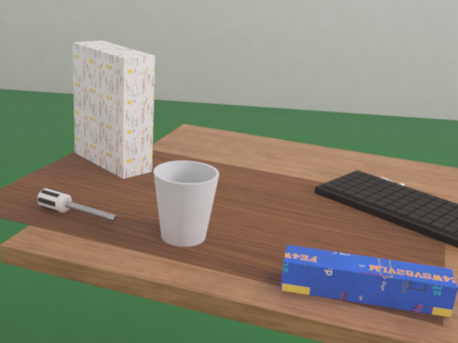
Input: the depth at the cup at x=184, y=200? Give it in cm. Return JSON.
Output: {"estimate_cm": 76.0}
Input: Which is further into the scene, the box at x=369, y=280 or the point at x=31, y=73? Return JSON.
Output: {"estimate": "point at x=31, y=73"}
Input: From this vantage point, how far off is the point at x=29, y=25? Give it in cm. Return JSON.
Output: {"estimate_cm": 410.4}
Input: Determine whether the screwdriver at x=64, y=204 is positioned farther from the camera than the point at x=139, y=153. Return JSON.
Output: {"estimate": false}
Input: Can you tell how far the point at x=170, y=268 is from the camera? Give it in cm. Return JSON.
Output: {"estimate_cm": 74.1}
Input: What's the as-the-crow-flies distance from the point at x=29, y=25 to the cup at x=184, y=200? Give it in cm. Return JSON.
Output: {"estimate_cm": 373.8}
